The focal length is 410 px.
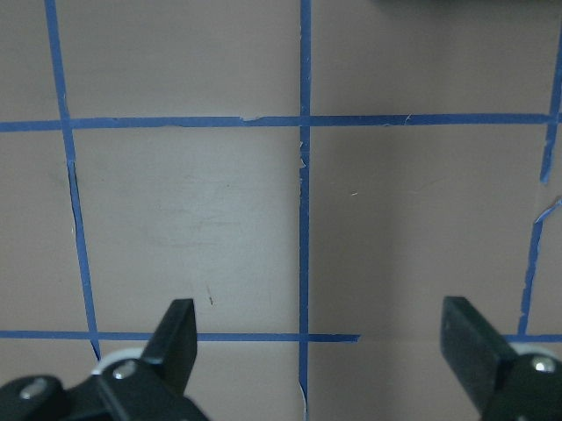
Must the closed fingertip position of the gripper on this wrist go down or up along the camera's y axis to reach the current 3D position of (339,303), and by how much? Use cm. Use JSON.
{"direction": "down", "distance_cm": 6.4}

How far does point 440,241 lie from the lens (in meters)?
0.425

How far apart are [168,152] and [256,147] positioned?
0.089 m

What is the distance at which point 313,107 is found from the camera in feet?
1.299

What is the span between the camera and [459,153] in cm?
40.3

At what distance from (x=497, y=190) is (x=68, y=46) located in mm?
440

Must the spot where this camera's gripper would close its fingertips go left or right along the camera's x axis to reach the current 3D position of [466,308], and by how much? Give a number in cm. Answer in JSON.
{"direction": "right", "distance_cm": 4.5}

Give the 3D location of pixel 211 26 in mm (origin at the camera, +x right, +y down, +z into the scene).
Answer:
(-72, -170, 381)

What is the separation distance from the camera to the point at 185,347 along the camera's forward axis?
0.130 m

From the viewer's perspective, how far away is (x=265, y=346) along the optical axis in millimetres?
460

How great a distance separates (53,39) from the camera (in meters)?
0.388

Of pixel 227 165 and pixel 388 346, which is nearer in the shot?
pixel 227 165

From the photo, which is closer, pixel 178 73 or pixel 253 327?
pixel 178 73

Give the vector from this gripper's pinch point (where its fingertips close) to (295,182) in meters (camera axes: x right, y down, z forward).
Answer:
(-0.004, -0.065, 0.255)

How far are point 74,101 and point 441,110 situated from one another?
0.356 metres

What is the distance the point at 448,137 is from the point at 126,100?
315 millimetres

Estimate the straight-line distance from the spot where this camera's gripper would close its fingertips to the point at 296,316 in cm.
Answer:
30.1

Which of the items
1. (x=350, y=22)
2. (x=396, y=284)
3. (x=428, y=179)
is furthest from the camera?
(x=396, y=284)

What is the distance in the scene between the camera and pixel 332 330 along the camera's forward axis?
1.485 feet

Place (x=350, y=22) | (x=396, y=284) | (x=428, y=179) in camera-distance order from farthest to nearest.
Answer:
1. (x=396, y=284)
2. (x=428, y=179)
3. (x=350, y=22)

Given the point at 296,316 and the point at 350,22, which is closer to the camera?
the point at 350,22

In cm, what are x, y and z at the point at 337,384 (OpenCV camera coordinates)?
(5.6, 20.1, 46.9)

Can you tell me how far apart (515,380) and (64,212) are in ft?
1.448

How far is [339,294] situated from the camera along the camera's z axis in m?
0.442

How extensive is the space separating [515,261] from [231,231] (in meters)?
0.298

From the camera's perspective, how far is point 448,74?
0.385 meters

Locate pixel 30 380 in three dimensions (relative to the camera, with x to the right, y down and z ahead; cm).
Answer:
(-5.9, 3.9, 9.3)
